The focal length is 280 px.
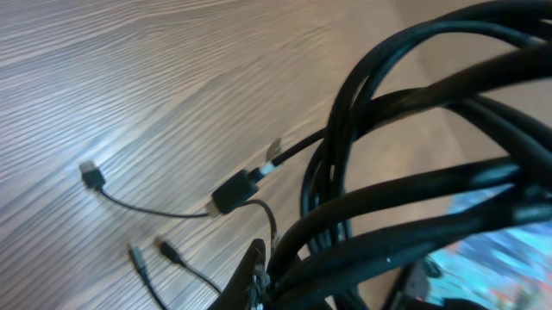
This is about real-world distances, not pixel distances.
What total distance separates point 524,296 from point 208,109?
1.241 meters

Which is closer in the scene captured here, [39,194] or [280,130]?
[39,194]

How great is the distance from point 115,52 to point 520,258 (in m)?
1.243

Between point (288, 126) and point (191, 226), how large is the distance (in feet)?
0.701

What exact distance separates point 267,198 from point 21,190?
269 millimetres

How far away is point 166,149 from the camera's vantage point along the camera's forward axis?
0.335 metres

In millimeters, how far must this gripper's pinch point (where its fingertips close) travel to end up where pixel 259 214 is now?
303

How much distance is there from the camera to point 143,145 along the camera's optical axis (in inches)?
12.61

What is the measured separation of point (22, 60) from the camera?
270 millimetres

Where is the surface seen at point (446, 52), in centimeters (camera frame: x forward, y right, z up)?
(72.4, 44.2, 27.0)

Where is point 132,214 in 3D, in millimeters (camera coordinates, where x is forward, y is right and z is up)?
(302, -156, -64)

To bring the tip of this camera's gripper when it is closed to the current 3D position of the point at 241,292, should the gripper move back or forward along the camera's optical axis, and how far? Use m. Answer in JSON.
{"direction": "back", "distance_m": 0.035}

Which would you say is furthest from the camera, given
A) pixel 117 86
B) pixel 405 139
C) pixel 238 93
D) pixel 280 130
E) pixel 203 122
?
pixel 405 139

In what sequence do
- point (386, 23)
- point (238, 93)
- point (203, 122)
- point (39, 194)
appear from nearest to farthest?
point (39, 194) → point (203, 122) → point (238, 93) → point (386, 23)

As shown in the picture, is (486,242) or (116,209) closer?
(116,209)

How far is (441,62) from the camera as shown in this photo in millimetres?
743

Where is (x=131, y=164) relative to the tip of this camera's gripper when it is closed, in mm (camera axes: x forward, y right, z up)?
(215, -160, 23)

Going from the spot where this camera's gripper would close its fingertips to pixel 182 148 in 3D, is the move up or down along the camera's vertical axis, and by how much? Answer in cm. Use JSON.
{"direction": "up", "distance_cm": 4.2}

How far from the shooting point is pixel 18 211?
0.250 m

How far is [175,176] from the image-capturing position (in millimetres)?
335

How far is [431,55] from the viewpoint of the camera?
75.0 cm

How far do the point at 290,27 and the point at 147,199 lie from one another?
1.212ft

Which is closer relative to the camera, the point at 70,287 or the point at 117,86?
the point at 70,287

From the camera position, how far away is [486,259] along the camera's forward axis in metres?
0.993

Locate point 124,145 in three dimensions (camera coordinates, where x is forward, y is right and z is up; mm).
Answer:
(309, -169, 11)

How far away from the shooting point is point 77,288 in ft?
0.866

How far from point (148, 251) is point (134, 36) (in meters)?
0.253
